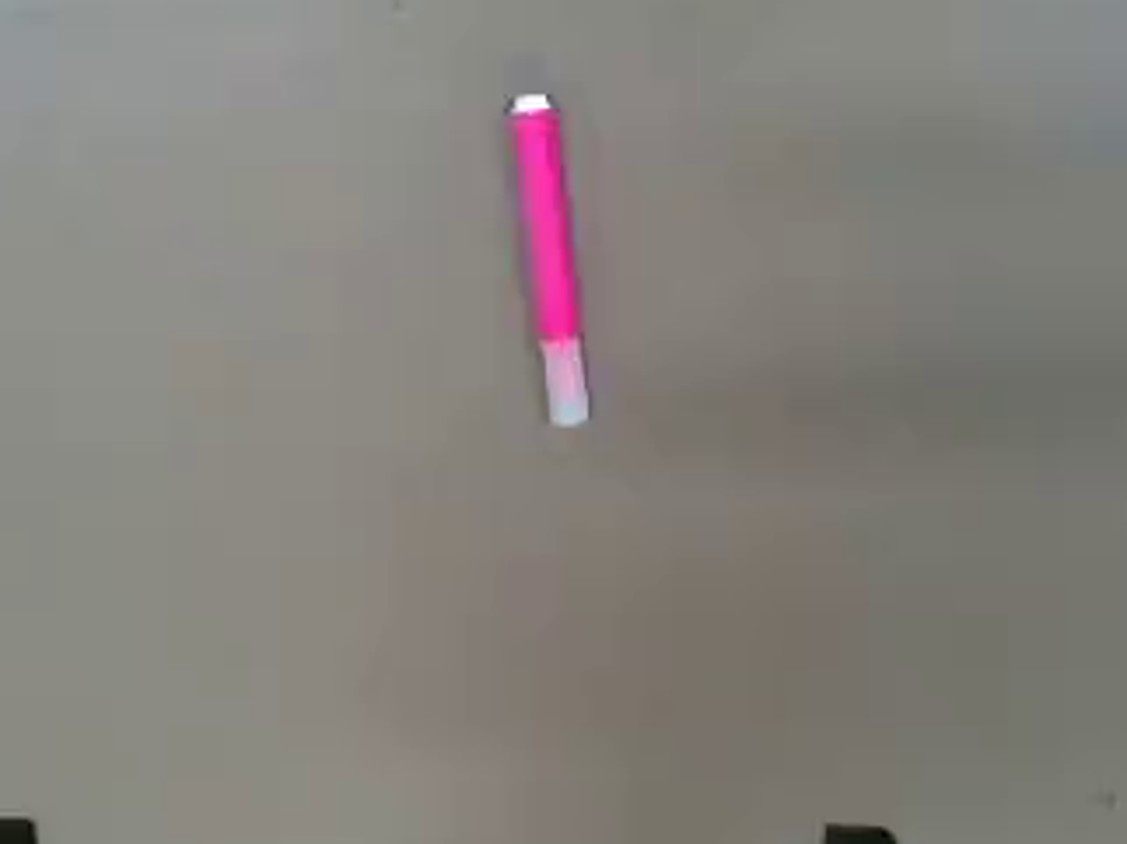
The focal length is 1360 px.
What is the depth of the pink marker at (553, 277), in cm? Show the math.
Actual span: about 13.4 cm
Edge pixels: (533, 94), (570, 425)
Apparent span = sqrt((570 - 533)^2 + (425 - 94)^2) = 333 px
Depth = focal length * actual span / apparent span = 1360 * 13.4 / 333 = 54.7 cm
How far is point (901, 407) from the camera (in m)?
0.564
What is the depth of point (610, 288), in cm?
55.1
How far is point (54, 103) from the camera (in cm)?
53.3
